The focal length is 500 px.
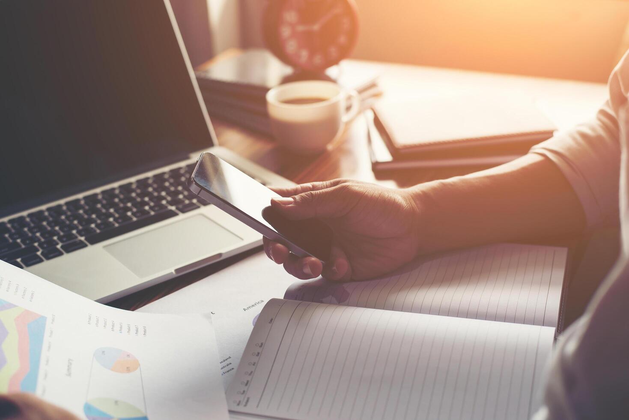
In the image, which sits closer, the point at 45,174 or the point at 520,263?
the point at 520,263

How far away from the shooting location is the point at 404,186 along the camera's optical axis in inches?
29.1

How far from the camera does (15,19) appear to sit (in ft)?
2.12

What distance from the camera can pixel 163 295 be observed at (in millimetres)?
550

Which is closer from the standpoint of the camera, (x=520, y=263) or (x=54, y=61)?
(x=520, y=263)

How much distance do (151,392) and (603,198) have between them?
0.55 meters

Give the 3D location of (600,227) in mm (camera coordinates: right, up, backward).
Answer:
(360, -22, -630)

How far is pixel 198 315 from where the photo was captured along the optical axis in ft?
1.65

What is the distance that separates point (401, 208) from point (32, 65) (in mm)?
518

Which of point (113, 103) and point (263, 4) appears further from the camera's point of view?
point (263, 4)

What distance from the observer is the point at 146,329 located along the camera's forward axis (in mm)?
474

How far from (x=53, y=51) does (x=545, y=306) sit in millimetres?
679

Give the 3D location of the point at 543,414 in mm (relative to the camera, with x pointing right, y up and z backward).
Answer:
(125, -112, -273)

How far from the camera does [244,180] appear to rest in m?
0.55

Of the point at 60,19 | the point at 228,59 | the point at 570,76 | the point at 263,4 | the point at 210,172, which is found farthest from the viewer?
the point at 263,4

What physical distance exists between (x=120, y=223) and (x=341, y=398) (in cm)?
39

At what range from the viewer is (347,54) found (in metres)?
1.04

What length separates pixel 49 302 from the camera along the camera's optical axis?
0.45m

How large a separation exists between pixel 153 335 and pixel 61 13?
1.56 feet

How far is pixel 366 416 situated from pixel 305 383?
6 centimetres

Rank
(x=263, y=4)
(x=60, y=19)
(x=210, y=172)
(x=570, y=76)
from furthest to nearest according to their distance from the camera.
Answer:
(x=263, y=4), (x=570, y=76), (x=60, y=19), (x=210, y=172)

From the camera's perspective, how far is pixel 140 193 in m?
0.71

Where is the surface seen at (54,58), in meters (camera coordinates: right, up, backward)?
(-0.35, 0.21, -0.68)
